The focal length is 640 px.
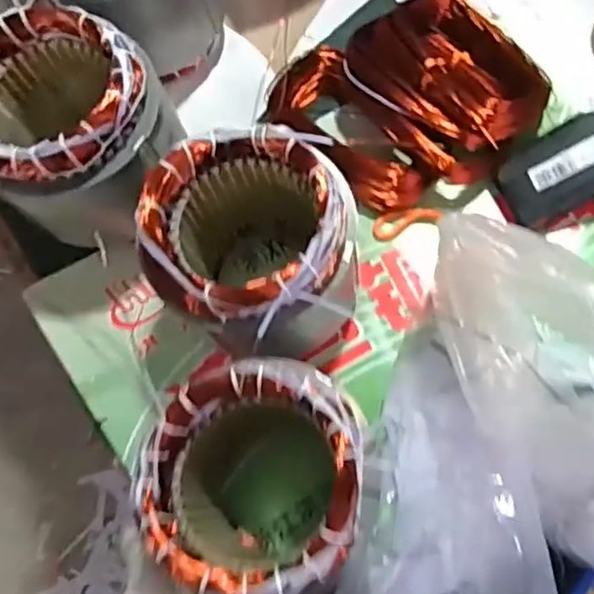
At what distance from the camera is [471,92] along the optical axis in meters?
0.589

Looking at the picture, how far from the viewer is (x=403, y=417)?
21.42 inches

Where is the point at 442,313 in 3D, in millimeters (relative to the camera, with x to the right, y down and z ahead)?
(115, 13, 480)

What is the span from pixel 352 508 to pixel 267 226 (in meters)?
0.313

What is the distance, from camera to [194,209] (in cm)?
50.9

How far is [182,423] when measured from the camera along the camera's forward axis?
42.1cm

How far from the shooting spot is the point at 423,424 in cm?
53.1

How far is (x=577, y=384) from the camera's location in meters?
0.480

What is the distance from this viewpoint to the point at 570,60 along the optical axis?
666 millimetres

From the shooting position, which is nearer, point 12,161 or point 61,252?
point 12,161

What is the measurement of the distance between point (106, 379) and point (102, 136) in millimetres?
221

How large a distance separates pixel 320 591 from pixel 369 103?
0.442m

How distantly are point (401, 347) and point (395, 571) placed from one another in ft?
0.610

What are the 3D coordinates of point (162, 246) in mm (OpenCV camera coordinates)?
(-87, -35, 457)

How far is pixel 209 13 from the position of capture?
0.660 m

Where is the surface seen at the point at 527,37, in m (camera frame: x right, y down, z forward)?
(0.259, -0.290, 0.683)

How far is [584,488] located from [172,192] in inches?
15.19

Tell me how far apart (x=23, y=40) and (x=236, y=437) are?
363mm

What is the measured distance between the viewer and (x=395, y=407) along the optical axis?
1.808 ft
